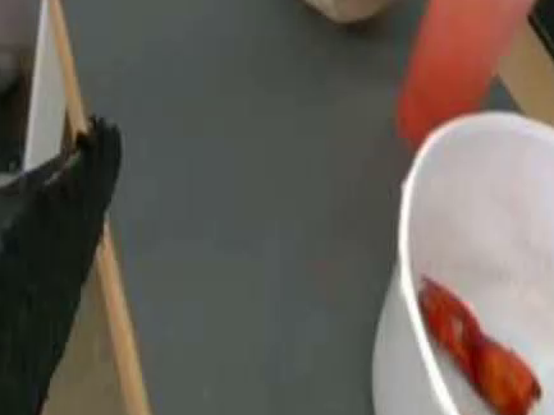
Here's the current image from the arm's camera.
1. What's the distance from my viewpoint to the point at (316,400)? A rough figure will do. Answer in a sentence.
Seen from the camera, the point at (316,400) lies at a depth of 36 cm.
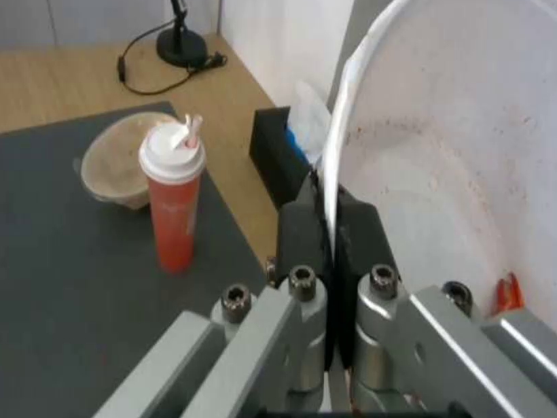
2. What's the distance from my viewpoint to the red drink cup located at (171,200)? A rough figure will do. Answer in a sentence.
Seen from the camera, the red drink cup located at (171,200) lies at a depth of 48 cm.
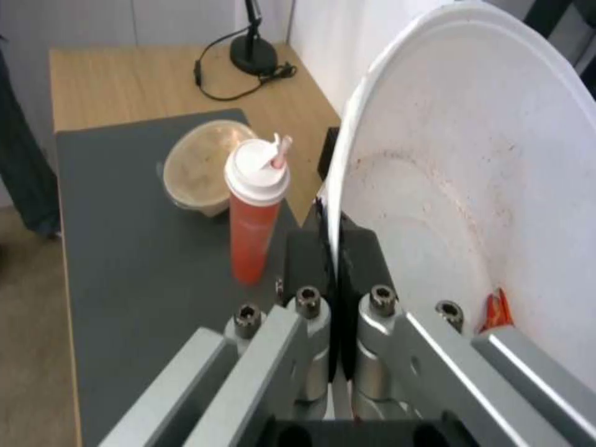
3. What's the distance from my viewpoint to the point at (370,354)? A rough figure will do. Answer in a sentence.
Seen from the camera, the point at (370,354) lies at a depth of 9 cm.
